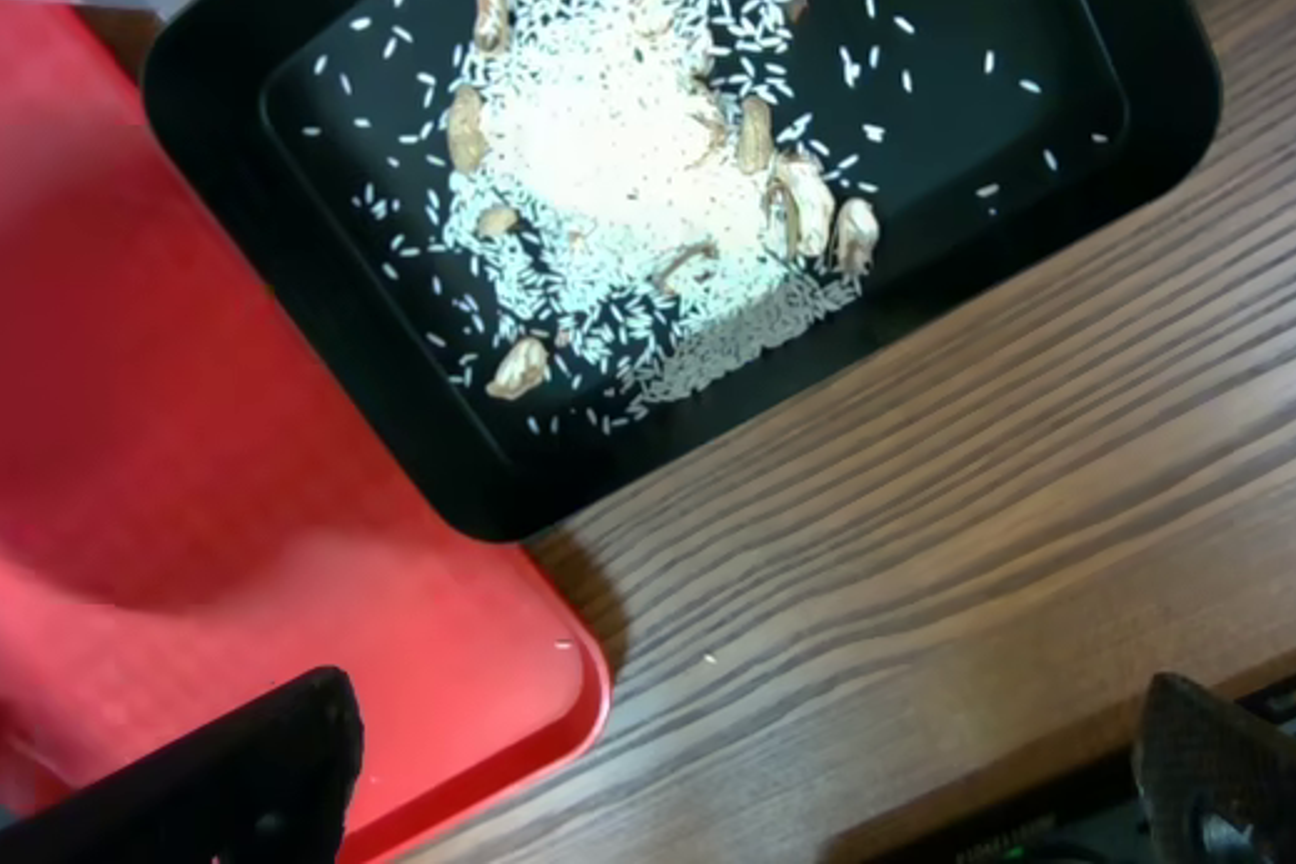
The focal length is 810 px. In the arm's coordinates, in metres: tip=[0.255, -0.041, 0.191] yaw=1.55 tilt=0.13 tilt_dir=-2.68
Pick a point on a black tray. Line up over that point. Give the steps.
Black tray: at (1082, 151)
Spot straight below the gripper: (784, 336)
Offset right in the picture ≈ 0.095 m
Offset up in the picture ≈ 0.063 m
Picture right, in the arm's axes = (cos(yaw), sin(yaw)) = (cos(1.55), sin(1.55)) = (0.021, 1.000)
Picture up, in the arm's axes = (-sin(yaw), cos(yaw)) = (-1.000, 0.021)
Move = offset right · picture right + offset up · picture up = 0.095 · (0.021, 1.000) + 0.063 · (-1.000, 0.021) = (-0.061, 0.096) m
New position = tip + move = (0.255, -0.041) + (-0.061, 0.096) = (0.194, 0.055) m
Distance to move = √((-0.061)² + 0.096²) = 0.114 m
Lined up before the move (within 0.02 m)? 0.114 ≥ 0.02, so no
